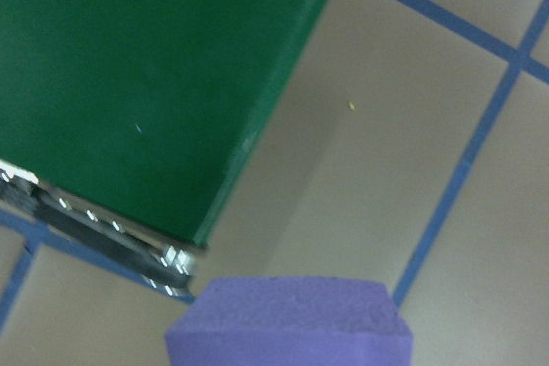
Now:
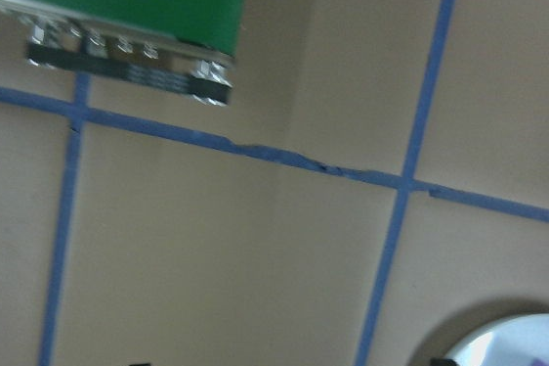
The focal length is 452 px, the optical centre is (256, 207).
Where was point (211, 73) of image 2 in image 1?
moved
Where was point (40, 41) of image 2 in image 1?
moved
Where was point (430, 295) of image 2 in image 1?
out of view
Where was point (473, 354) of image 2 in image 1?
out of view
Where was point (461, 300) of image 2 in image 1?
out of view
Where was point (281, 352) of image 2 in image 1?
out of view
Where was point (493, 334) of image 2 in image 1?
out of view
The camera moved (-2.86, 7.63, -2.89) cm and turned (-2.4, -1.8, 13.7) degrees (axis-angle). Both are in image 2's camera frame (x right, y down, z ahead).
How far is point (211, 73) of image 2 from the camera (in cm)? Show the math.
In image 1: it moved, so can't triangulate
Depth ~ 28.1 cm
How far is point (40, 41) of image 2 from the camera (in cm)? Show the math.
In image 1: it moved, so can't triangulate
Depth ~ 27.3 cm
